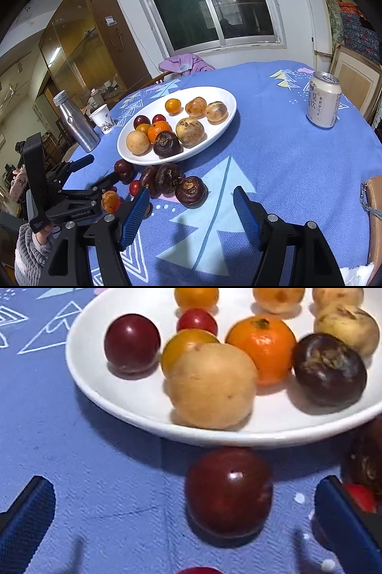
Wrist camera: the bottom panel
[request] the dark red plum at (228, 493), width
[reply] Roughly 3.6 cm
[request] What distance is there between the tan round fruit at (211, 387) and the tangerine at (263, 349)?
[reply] Roughly 4.7 cm
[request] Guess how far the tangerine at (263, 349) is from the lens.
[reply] Roughly 18.4 cm
